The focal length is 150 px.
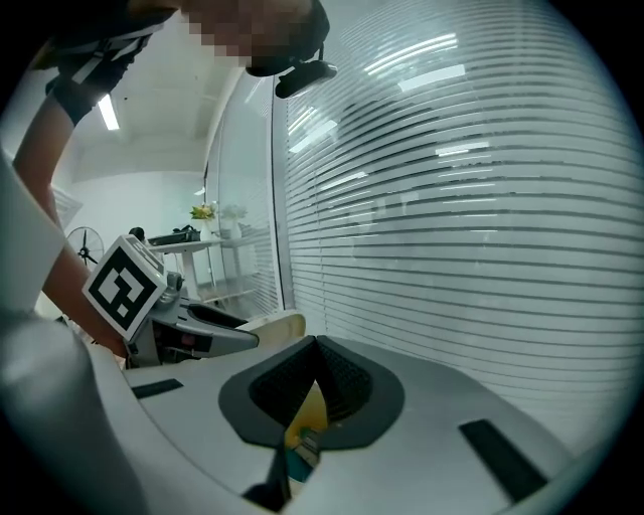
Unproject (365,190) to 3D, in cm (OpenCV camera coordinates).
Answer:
(7.8, -12.0, 25.7)

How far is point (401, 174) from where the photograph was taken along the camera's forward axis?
0.677ft

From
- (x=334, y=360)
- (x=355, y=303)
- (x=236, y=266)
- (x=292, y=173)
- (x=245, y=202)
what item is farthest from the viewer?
(x=236, y=266)

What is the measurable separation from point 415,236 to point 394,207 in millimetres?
57

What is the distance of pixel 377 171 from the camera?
0.764ft

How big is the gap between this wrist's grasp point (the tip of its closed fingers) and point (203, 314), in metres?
0.133

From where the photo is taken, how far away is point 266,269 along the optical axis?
55.7 cm

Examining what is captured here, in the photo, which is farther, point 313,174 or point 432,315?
point 313,174

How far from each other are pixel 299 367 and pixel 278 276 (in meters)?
0.403

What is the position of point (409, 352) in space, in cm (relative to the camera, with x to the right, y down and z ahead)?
(16.6, 18.3, 24.0)

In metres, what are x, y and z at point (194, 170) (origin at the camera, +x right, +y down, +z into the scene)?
(-1.608, -1.091, 1.422)

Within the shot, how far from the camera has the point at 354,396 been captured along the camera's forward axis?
0.062 m

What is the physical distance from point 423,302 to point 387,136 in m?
0.283

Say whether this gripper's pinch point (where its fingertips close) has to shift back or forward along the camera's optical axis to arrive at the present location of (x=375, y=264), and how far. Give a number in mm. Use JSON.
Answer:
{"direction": "forward", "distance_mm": 164}

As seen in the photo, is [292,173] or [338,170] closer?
[338,170]

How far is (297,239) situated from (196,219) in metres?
0.956

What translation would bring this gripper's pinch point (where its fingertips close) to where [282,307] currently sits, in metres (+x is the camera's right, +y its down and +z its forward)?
(-0.125, 0.113, 0.371)

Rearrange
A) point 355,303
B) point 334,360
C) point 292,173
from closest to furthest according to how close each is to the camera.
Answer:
1. point 334,360
2. point 355,303
3. point 292,173

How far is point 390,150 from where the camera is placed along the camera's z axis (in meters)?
0.208

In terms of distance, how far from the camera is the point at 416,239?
0.213m

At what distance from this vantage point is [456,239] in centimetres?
17.2

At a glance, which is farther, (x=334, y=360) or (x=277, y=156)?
(x=277, y=156)

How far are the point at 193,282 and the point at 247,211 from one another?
653mm

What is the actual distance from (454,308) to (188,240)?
131.1 centimetres

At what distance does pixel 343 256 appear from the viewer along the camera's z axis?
1.056 ft

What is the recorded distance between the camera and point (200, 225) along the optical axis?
35.62 inches

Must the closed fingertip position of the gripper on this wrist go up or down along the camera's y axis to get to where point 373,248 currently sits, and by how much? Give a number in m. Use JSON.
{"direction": "up", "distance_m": 0.068}
